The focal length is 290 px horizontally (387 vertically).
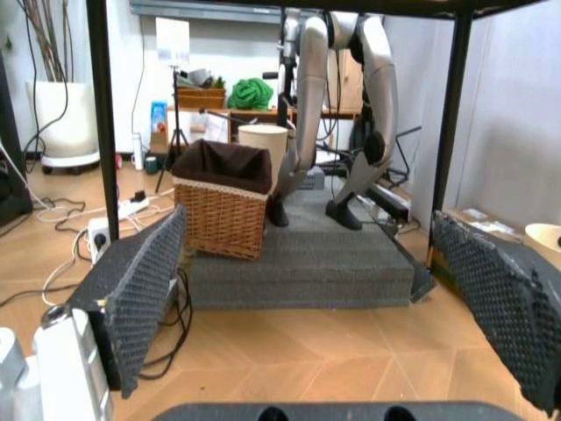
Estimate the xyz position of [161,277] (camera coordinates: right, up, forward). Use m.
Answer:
(-0.042, -0.018, 0.103)

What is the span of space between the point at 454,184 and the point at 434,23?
84.8 centimetres

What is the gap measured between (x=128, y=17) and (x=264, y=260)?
2143 millimetres

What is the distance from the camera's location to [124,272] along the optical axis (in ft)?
0.270

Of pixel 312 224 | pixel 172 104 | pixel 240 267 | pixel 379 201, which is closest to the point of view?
pixel 240 267

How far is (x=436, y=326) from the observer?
907mm

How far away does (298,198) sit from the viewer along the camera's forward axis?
4.867 ft

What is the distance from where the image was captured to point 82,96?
206.6 centimetres

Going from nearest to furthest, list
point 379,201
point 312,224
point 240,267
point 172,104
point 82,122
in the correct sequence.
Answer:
point 240,267
point 312,224
point 379,201
point 82,122
point 172,104

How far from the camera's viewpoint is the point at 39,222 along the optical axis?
1427 mm

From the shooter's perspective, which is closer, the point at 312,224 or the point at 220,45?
the point at 312,224

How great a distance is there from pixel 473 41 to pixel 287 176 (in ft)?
2.935

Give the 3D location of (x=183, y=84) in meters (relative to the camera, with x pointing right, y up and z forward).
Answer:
(-0.721, 0.718, 2.170)

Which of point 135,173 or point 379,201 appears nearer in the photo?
point 379,201

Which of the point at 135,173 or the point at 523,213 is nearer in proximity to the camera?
the point at 523,213

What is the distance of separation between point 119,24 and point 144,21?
19.1cm

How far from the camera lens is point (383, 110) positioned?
3.336 ft

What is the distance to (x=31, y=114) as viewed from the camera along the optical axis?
7.498 ft

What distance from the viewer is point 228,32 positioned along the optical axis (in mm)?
2375

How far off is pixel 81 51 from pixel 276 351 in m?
2.503

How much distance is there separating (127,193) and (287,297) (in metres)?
1.396

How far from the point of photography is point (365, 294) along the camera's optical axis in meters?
0.968

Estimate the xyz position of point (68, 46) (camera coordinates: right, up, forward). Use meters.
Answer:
(-1.572, 0.917, 2.122)
